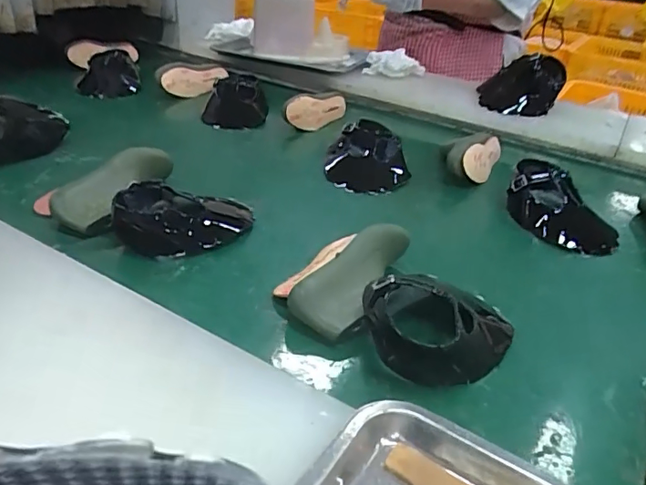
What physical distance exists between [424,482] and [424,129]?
2.844 ft

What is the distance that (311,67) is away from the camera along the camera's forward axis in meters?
1.26

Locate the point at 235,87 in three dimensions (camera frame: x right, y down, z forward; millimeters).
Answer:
(-187, -330, 1114)

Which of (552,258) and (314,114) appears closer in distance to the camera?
(552,258)

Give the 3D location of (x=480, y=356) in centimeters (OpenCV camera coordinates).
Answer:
(16.2, 11.7, 53.7)

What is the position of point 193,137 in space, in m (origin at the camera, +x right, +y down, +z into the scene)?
(-0.280, -0.227, 1.127)

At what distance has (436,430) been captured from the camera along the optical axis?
363 mm

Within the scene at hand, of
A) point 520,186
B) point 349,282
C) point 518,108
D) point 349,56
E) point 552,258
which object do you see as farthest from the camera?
point 349,56

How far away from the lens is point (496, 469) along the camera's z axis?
0.34 m

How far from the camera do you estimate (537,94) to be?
1.02 meters

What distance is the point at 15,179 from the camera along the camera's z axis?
842 mm

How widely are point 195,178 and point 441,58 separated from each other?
26.39 inches

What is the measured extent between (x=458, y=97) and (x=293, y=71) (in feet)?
1.39

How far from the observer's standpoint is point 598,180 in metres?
0.97

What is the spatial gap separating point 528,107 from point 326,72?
471 mm

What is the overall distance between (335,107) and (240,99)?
20.7cm

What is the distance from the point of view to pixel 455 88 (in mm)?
1143

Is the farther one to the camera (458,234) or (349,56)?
(349,56)

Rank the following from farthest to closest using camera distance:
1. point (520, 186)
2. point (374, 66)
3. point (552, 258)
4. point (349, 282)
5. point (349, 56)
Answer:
point (349, 56)
point (374, 66)
point (520, 186)
point (552, 258)
point (349, 282)

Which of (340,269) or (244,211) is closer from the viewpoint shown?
(340,269)

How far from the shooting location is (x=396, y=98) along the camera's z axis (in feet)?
3.83

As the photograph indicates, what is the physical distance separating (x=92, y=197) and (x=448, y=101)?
0.76 meters

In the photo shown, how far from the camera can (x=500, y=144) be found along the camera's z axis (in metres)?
1.00
